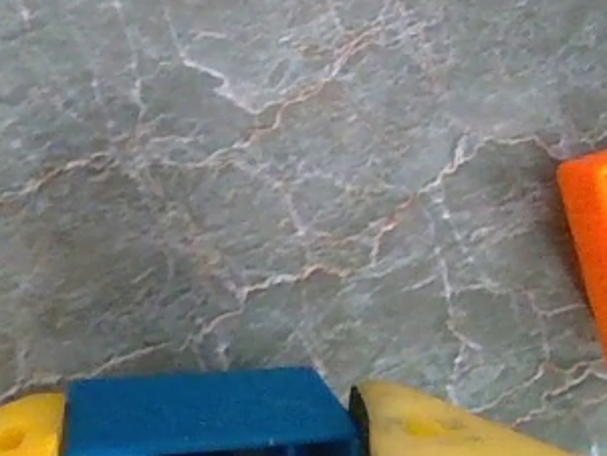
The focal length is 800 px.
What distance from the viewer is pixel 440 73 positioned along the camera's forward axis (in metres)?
0.11

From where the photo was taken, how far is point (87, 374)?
4.20 inches

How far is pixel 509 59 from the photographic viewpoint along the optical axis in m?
0.12

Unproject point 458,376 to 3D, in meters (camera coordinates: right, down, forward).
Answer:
(0.022, 0.021, 0.119)

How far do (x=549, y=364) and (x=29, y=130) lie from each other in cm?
8.1

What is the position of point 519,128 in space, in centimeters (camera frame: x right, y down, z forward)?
(3.1, -1.5, 11.8)

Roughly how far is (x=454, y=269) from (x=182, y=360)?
4.1 centimetres

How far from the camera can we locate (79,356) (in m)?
0.11

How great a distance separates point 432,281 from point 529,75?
33mm

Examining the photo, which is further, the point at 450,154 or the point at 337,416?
the point at 450,154

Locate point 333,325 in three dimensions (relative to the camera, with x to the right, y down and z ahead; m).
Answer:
(0.004, 0.013, 0.114)

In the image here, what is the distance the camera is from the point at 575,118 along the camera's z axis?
12.0 centimetres

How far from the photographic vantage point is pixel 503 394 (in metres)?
0.12

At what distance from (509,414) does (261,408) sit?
0.155 ft

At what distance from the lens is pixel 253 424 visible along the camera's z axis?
0.09 metres

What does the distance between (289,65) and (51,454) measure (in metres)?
0.06

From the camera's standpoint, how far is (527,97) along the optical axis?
0.12 metres

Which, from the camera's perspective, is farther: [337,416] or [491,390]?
[491,390]

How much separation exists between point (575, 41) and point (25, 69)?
0.08m

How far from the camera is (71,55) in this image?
102 mm
